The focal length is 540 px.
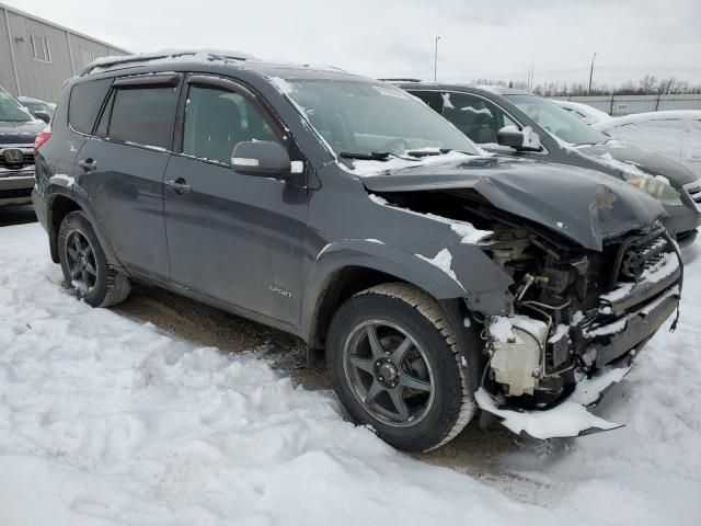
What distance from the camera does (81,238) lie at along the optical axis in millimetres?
4402

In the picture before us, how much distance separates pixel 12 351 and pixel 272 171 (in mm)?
2159

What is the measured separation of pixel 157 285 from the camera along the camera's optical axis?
3801 mm

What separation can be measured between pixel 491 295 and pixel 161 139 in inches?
96.5

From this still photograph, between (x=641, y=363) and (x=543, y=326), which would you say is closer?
(x=543, y=326)

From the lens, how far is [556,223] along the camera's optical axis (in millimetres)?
2225

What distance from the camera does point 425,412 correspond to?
2512mm

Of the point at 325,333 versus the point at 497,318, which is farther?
the point at 325,333

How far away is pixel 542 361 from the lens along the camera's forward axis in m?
2.22

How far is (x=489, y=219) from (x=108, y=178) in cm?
273

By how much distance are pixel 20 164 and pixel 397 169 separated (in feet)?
22.3

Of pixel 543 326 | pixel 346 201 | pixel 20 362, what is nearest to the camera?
pixel 543 326

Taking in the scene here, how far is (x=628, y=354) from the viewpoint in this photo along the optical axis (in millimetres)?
2662

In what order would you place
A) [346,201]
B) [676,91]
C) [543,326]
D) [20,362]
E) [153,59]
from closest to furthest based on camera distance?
1. [543,326]
2. [346,201]
3. [20,362]
4. [153,59]
5. [676,91]

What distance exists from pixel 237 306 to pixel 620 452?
7.20 feet

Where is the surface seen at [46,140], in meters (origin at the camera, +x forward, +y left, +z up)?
(4.66, 2.62, 1.05)

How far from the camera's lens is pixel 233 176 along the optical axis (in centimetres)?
309

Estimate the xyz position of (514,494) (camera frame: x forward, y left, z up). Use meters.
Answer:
(2.41, -0.73, -1.03)

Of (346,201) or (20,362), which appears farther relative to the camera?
(20,362)

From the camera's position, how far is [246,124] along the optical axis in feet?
10.3

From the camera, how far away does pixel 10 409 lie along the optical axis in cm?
278

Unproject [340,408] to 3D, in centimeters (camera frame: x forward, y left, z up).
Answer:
(301, 6, -81)

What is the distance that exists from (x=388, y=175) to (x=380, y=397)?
44.3 inches
